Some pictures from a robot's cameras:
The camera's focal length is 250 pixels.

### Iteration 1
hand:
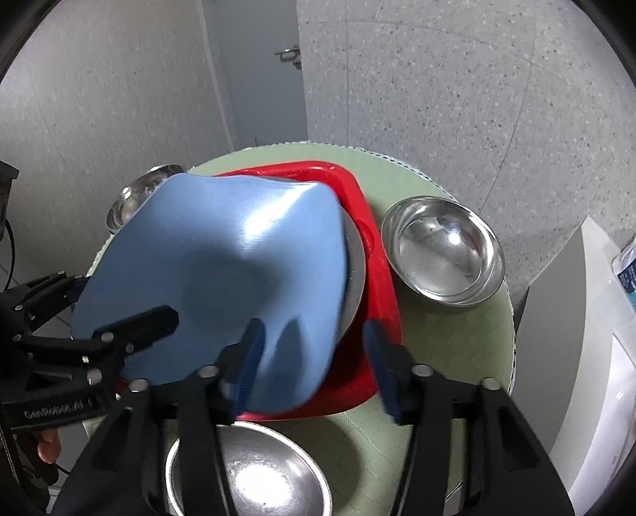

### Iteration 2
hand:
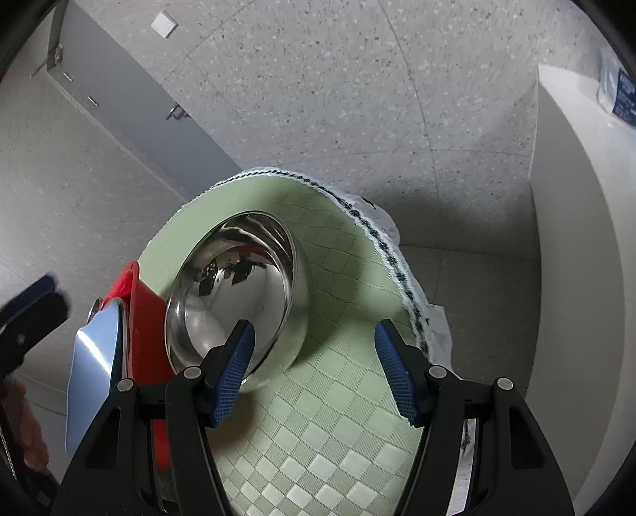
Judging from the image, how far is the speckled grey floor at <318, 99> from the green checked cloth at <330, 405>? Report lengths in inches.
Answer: 27.9 inches.
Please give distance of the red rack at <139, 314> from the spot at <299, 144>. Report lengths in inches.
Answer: 30.9 inches.
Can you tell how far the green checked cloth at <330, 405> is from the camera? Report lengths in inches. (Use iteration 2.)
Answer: 4.8 inches.
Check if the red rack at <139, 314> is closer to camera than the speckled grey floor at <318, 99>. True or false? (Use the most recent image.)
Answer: True.
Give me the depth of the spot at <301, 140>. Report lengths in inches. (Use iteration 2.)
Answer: 30.1 inches.
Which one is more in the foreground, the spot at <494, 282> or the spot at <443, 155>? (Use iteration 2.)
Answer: The spot at <443, 155>.
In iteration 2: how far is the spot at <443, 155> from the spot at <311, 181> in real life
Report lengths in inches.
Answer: 22.5 inches.
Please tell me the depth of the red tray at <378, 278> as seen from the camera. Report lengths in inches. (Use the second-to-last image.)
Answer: 5.5 inches.
